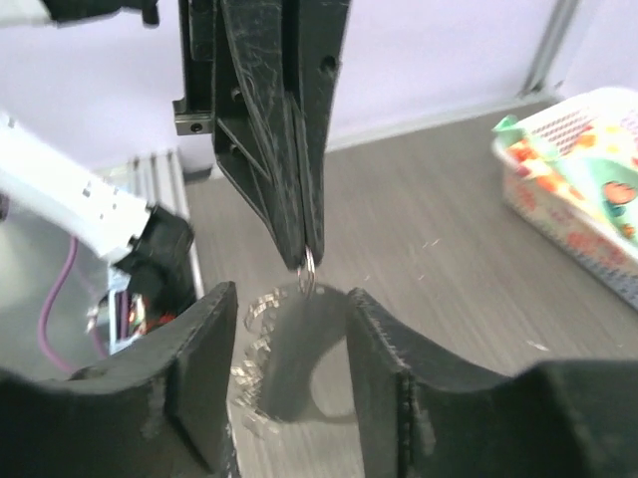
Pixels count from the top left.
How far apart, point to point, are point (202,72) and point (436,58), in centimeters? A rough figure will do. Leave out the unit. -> 70
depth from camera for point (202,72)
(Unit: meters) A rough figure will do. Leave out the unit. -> 0.20
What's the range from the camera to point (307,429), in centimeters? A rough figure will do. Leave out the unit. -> 47
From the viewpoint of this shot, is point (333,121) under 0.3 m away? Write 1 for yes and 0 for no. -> 0
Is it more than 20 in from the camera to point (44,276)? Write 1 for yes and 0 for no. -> 1
